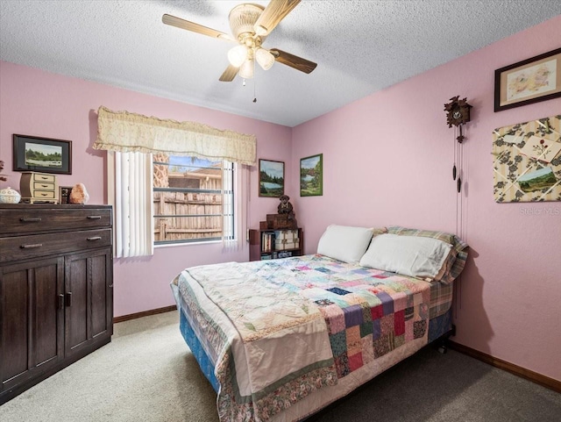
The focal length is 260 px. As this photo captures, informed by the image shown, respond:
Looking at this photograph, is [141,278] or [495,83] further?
[141,278]

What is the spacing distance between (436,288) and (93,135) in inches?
140

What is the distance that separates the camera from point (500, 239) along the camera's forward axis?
2035mm

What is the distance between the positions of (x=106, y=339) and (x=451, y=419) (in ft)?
9.03

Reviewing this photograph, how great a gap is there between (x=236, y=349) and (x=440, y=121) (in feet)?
8.35

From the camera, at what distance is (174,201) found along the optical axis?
3777 mm

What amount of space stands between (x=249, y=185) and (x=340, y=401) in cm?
281

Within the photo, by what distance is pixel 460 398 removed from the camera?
169 cm

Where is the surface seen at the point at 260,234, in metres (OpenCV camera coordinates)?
(-0.28, 0.33, 3.62)

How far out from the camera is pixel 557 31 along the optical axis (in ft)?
5.80

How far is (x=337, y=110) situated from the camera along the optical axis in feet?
11.2

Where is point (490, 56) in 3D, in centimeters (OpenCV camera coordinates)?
(169, -124, 207)

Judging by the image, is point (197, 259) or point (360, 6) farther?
point (197, 259)

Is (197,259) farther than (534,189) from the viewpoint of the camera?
Yes

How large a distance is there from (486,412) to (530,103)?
2118mm

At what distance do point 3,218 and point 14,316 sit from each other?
0.66 metres

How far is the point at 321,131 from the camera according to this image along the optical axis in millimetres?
3662

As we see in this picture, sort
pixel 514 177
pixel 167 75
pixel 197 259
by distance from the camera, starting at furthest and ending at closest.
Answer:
1. pixel 197 259
2. pixel 167 75
3. pixel 514 177

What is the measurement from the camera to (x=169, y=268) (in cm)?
316

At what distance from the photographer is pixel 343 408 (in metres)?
1.60

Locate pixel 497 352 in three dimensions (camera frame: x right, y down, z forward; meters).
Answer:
(1.73, 1.12, 2.05)

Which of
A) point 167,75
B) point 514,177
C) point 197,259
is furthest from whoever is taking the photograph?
point 197,259

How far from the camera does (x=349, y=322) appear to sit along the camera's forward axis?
150cm
